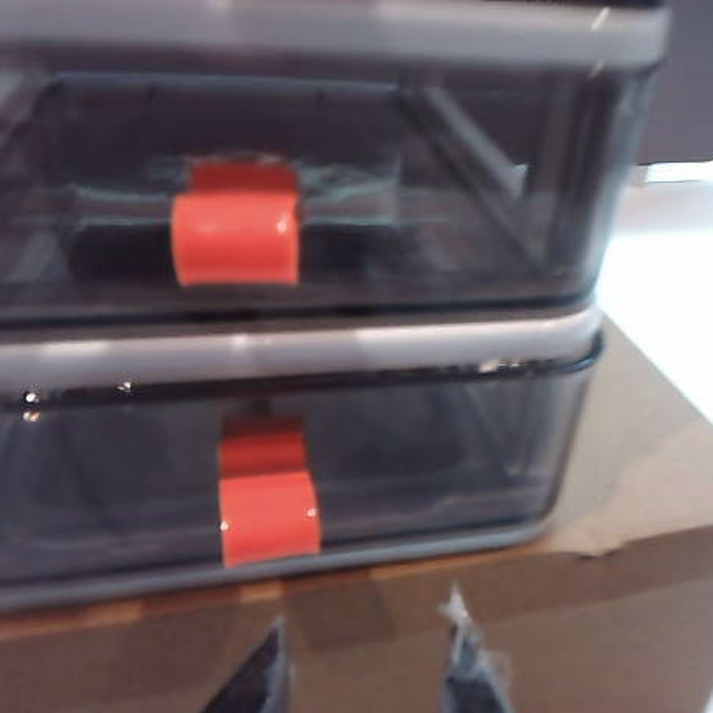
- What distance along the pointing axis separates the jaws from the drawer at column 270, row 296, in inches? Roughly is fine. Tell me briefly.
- 2 inches from the fingertips.
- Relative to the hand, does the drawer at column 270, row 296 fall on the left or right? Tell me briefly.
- Left, judging by the image.
